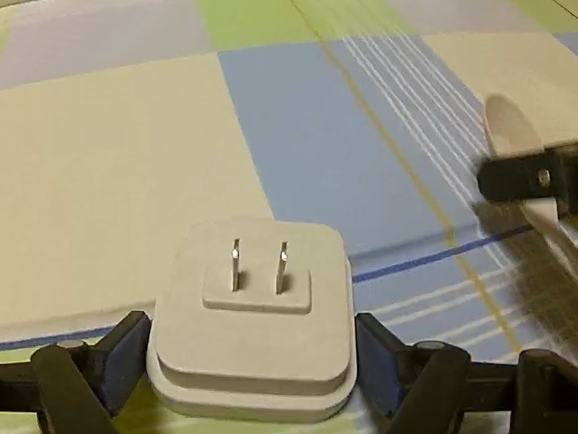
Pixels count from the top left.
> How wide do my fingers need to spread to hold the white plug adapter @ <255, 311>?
Probably around 5.5 cm.
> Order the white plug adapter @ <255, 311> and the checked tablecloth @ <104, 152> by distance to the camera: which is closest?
The white plug adapter, by the look of it.
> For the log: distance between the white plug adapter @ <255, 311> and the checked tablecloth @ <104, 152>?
I get 13.0 cm.
